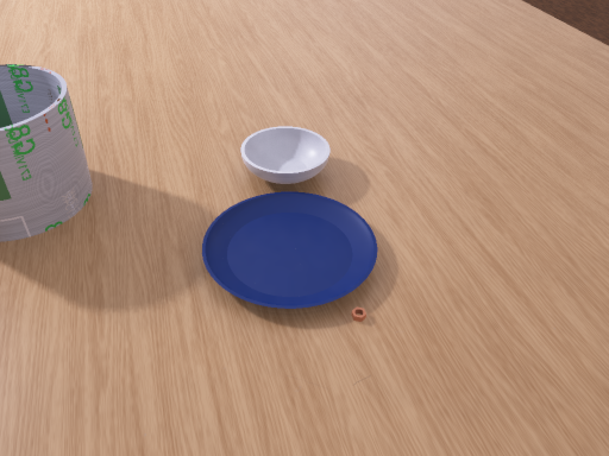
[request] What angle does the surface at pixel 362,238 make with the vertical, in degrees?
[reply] approx. 63°
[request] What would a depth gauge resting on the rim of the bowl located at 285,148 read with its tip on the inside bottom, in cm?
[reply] approx. 2.4 cm
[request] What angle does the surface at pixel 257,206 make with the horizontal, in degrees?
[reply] approx. 28°
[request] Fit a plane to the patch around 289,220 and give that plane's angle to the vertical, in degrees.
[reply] approx. 90°
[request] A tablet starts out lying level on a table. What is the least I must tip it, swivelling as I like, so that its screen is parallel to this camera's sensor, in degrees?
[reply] approx. 50°
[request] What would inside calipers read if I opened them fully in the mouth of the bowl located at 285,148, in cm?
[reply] approx. 8.1 cm
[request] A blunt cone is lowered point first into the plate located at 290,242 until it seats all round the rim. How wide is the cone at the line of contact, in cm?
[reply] approx. 14.0 cm
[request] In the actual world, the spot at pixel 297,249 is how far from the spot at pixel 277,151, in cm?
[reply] approx. 15.1 cm
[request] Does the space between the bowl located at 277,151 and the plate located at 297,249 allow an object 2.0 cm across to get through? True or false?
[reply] false
